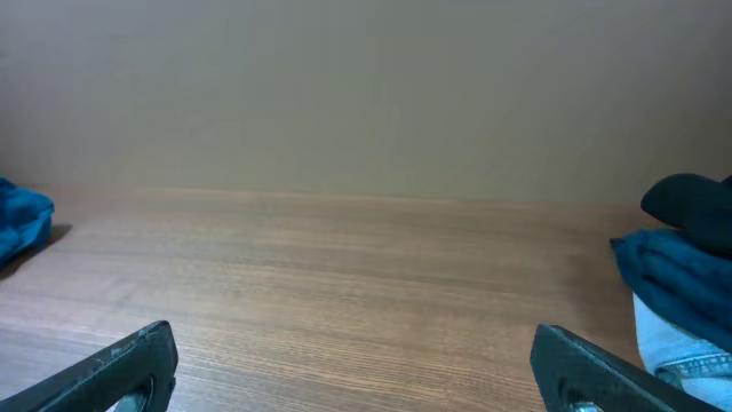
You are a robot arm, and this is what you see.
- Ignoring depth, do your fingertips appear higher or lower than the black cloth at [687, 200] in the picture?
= Lower
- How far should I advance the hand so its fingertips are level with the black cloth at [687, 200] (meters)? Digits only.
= 0.233
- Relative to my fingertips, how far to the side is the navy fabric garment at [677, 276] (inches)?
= 9.7 right
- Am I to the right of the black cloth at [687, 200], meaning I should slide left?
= No
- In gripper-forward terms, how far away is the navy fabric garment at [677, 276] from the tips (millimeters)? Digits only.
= 169
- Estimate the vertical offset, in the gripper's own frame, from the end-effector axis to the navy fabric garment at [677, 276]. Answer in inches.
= 3.9 down
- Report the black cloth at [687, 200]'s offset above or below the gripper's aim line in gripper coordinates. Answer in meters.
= 0.063 down
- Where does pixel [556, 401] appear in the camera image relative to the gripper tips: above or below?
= Below
